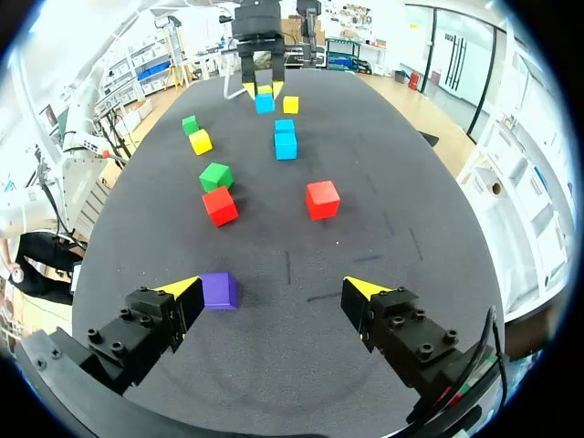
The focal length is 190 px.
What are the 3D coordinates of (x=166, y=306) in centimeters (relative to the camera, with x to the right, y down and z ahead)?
(-4.8, 4.0, 6.5)

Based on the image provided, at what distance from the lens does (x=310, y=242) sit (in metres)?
0.21

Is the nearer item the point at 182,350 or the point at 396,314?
the point at 396,314

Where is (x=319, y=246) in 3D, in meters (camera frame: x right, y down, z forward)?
(0.043, 0.037, 0.202)

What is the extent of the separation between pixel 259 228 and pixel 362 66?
4622 mm

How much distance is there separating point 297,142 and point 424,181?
0.23 meters

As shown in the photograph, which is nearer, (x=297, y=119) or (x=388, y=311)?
(x=388, y=311)

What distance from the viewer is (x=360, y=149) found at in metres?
0.30

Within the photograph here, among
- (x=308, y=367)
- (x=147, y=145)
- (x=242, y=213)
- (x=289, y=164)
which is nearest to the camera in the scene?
(x=308, y=367)

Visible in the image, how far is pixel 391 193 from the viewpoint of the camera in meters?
0.24

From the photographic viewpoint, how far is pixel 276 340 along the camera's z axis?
14.8 cm

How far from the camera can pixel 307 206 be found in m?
0.23

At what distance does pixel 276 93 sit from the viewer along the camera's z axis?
289 mm

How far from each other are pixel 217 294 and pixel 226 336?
0.05 metres

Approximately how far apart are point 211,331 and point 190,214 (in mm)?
147

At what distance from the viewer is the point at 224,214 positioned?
0.21 m

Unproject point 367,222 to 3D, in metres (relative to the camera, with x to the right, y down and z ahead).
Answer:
(0.106, 0.012, 0.217)

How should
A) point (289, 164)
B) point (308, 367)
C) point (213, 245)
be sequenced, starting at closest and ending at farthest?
point (308, 367), point (213, 245), point (289, 164)

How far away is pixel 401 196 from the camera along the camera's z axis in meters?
0.24

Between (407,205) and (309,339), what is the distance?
0.697ft

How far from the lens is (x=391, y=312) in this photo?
0.06 metres

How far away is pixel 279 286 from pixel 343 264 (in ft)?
0.23

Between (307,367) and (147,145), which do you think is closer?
(307,367)
